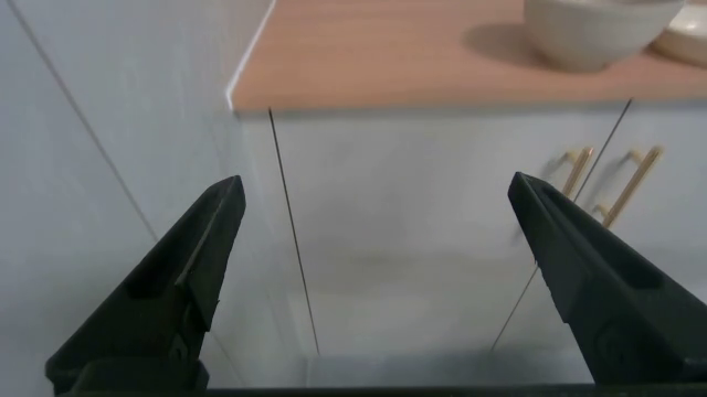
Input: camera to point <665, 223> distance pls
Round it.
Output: 48 centimetres
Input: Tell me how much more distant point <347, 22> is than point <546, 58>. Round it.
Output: 9 centimetres
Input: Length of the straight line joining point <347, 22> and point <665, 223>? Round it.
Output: 50 centimetres
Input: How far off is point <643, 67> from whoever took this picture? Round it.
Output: 34 centimetres
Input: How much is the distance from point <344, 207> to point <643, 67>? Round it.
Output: 33 centimetres
